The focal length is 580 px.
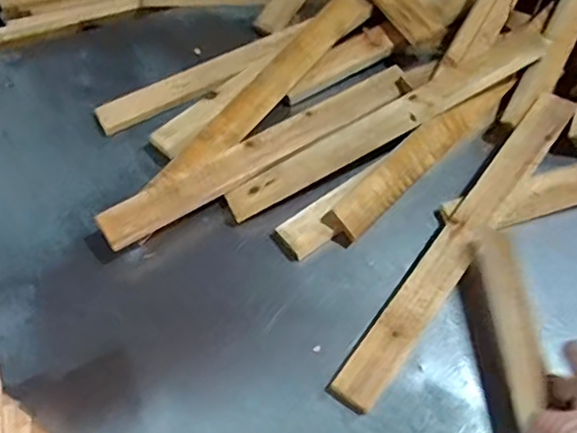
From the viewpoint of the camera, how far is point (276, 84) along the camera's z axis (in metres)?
0.875

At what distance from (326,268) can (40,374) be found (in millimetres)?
365

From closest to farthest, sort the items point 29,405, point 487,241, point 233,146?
point 29,405
point 487,241
point 233,146

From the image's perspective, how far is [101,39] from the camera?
3.331 ft

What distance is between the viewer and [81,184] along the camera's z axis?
0.826 meters

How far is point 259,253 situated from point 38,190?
1.102 feet

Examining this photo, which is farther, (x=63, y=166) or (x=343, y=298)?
(x=63, y=166)

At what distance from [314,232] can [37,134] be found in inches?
18.27

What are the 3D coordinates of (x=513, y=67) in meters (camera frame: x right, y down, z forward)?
(0.337, -0.223, 0.885)

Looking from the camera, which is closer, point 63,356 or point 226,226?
point 63,356

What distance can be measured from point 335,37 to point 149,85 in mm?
307

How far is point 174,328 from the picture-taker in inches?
27.77

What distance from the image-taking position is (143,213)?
742 millimetres

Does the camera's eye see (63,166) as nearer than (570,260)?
No

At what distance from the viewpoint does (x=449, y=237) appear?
72.7 cm

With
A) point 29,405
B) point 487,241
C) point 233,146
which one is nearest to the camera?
point 29,405

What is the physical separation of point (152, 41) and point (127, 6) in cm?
13.6

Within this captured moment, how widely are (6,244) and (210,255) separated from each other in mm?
278

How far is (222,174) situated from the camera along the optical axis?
791 mm

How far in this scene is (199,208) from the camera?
2.592ft

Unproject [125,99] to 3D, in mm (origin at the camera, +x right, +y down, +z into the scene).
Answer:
(-255, -183, 902)

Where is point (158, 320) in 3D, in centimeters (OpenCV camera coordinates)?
(-16.0, 12.7, 70.8)

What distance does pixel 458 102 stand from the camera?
83.4cm
